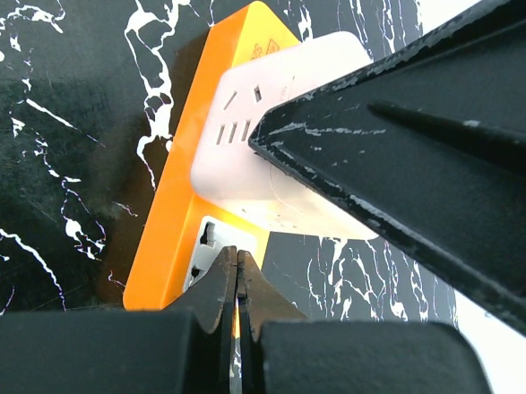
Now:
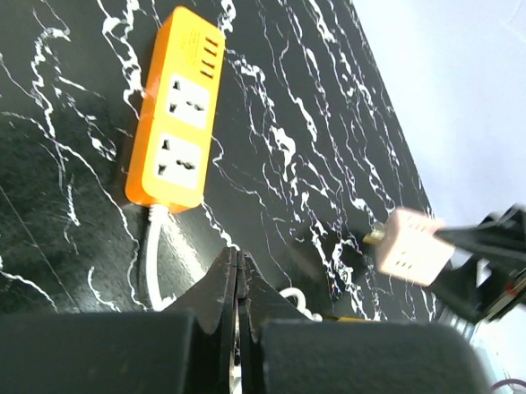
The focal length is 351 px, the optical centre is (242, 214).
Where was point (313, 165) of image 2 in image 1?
[361, 260]
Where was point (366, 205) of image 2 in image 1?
[404, 310]
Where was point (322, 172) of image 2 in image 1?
[368, 270]
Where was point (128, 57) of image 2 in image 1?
[158, 81]
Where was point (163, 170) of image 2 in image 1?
hidden
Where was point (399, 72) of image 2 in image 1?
hidden
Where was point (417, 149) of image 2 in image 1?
hidden
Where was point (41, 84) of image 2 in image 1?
out of view
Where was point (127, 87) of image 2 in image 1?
[147, 132]
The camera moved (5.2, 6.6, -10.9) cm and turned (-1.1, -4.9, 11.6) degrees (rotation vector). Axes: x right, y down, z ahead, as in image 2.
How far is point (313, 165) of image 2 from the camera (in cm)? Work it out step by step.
Same point in image 1: (361, 260)
Lens distortion: small
Without the rotation = (361, 260) rotated by (1.1, 4.9, -11.6) degrees = (402, 226)
Shift in x = 402 - 313 = 89 px
Pixels from centre = 402 - 242 = 160 px
Depth = (focal length × move right - pixels from centre × move ahead) / shift = (351 × 5.2 - 160 × (-10.9)) / 89 = (1825.2 - (-1744)) / 89 = 3569.2 / 89 = 40.1 cm
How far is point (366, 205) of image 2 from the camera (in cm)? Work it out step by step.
Same point in image 1: (404, 310)
Lens distortion: small
Without the rotation = (404, 310) rotated by (1.1, 4.9, -11.6) degrees = (457, 268)
Shift in x = 457 - 366 = 91 px
Pixels from centre = 457 - 242 = 215 px
Depth = (focal length × move right - pixels from centre × move ahead) / shift = (351 × 5.2 - 215 × (-10.9)) / 91 = (1825.2 - (-2343.5)) / 91 = 4168.7 / 91 = 45.8 cm
